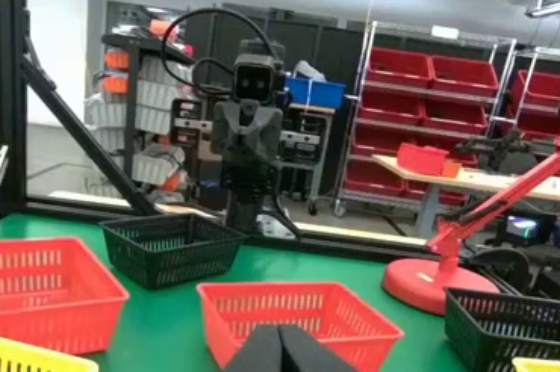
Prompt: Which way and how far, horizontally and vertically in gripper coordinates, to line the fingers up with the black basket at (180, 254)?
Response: 2.4 inches left and 5.2 inches down

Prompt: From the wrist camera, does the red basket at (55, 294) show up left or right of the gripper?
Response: Left

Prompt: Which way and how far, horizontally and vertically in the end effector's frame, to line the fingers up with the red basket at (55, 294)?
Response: 7.3 inches left and 6.0 inches down

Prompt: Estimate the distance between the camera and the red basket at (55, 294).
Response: 19.6 inches

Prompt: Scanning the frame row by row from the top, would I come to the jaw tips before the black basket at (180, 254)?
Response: No

